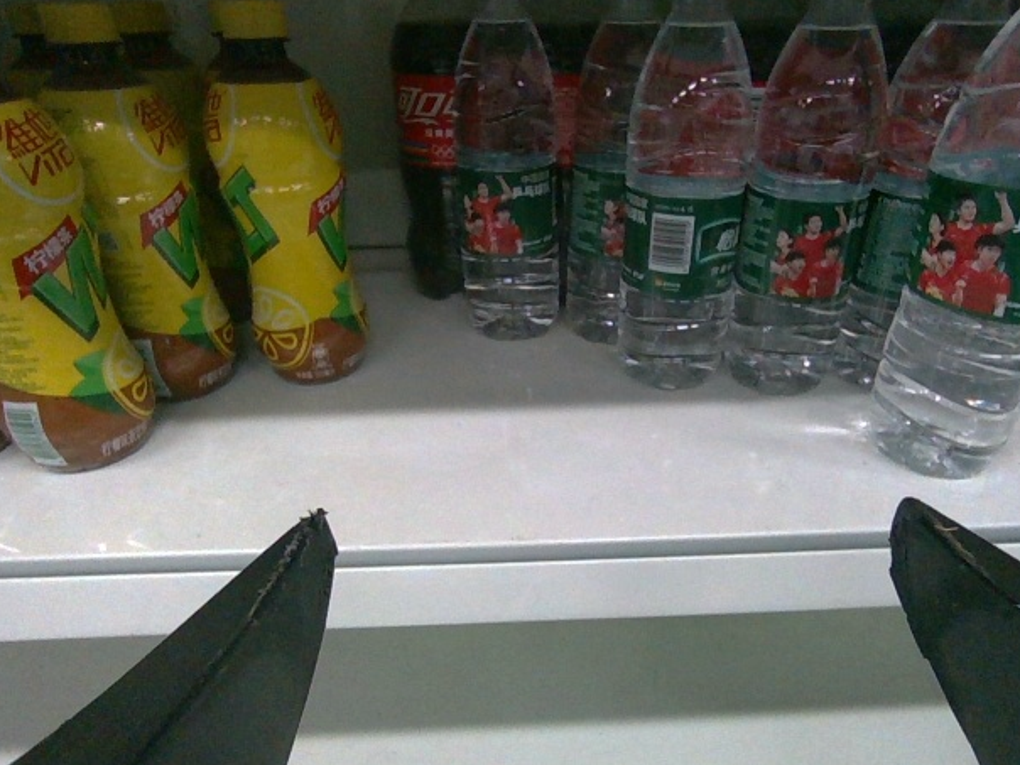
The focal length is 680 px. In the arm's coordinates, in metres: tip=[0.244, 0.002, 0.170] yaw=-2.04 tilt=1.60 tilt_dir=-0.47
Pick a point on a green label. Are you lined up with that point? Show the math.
Green label: at (679, 238)
Going straight down, the gripper lands: below the picture
Offset right in the picture ≈ 0.063 m
Offset up in the picture ≈ 0.270 m
Picture right, in the arm's axes = (cos(yaw), sin(yaw)) = (cos(-2.04), sin(-2.04)) = (-0.452, -0.892)
Picture up, in the arm's axes = (-sin(yaw), cos(yaw)) = (0.892, -0.452)
Move = offset right · picture right + offset up · picture up = 0.063 · (-0.452, -0.892) + 0.270 · (0.892, -0.452) = (0.212, -0.178) m
Goal = tip + move = (0.244, 0.002) + (0.212, -0.178) = (0.456, -0.176) m
Distance to move = √(0.212² + (-0.178)²) = 0.277 m
Lined up (within 0.02 m)? 0.277 ≥ 0.02, so no
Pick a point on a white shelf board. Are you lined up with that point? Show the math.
White shelf board: at (500, 480)
Going straight down, the gripper lands: below the picture
Offset right in the picture ≈ -0.031 m
Offset up in the picture ≈ 0.193 m
Picture right, in the arm's axes = (cos(yaw), sin(yaw)) = (cos(-2.04), sin(-2.04)) = (-0.452, -0.892)
Picture up, in the arm's axes = (-sin(yaw), cos(yaw)) = (0.892, -0.452)
Move = offset right · picture right + offset up · picture up = -0.031 · (-0.452, -0.892) + 0.193 · (0.892, -0.452) = (0.186, -0.060) m
Goal = tip + move = (0.244, 0.002) + (0.186, -0.060) = (0.430, -0.058) m
Distance to move = √(0.186² + (-0.060)²) = 0.195 m
Lined up (within 0.02 m)? 0.195 ≥ 0.02, so no
